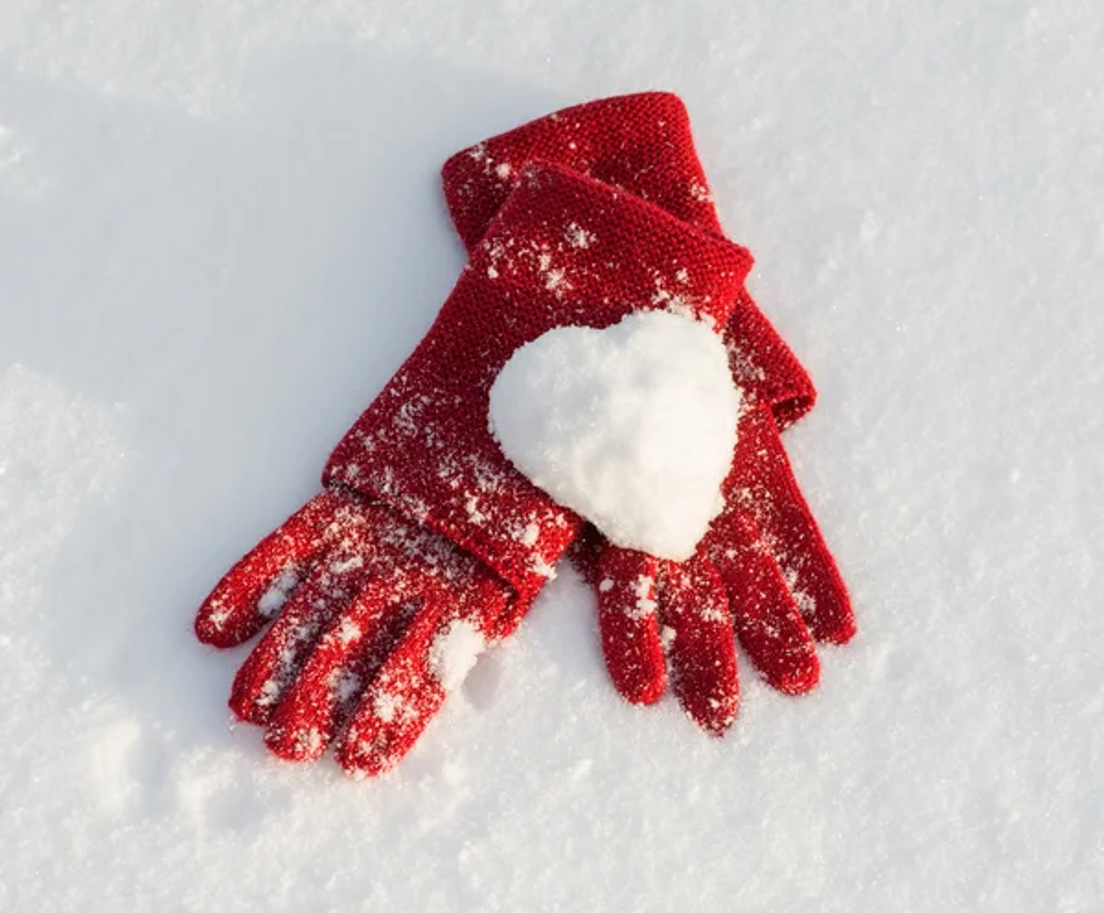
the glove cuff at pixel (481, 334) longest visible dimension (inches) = 5.7
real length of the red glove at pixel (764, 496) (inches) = 9.1
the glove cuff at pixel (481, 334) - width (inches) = 3.8
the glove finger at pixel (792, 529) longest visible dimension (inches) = 3.6
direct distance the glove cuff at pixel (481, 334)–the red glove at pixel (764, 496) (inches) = 4.8
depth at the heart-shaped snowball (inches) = 25.2
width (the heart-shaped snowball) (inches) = 3.6
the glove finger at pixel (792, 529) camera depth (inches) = 26.6
